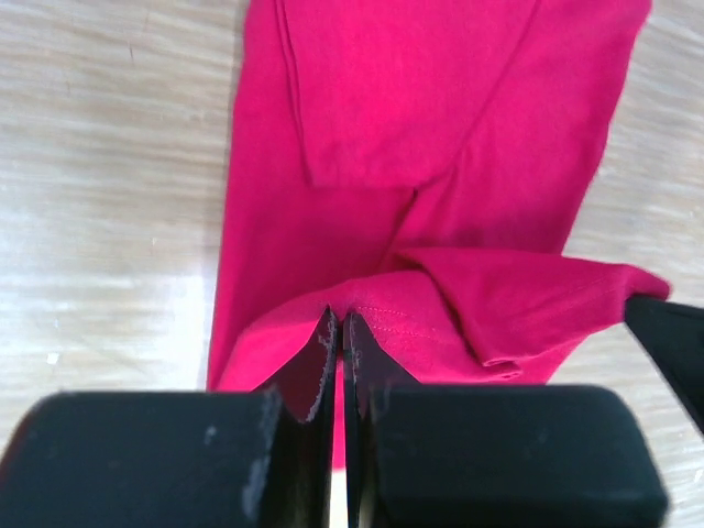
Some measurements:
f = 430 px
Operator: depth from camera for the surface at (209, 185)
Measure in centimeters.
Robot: 19.9
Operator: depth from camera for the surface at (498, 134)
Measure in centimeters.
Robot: 23.3
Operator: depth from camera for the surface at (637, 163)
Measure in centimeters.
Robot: 28.5
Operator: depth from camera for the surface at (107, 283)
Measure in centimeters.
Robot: 19.7
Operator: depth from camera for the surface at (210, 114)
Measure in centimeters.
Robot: 19.0
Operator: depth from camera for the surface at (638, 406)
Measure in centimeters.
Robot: 37.5
